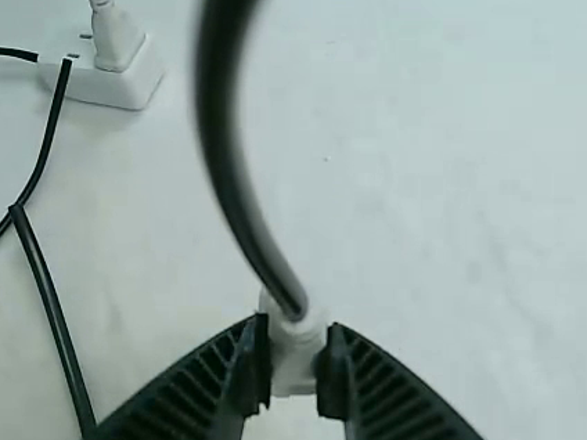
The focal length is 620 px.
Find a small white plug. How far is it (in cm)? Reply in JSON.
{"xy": [296, 341], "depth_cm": 13.3}
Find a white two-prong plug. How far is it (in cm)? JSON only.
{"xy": [118, 60], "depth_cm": 28.1}
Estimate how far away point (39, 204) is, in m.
0.27
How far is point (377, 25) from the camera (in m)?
0.31
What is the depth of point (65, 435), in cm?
21.5
